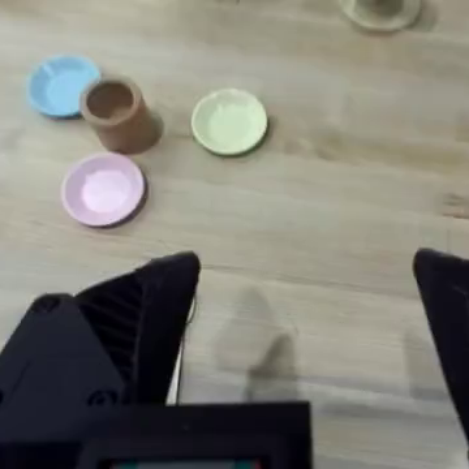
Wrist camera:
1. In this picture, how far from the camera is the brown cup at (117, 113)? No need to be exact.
about 0.49 m
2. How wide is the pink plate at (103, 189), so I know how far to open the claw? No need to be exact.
about 0.08 m
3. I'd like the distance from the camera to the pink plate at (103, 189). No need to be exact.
about 0.48 m
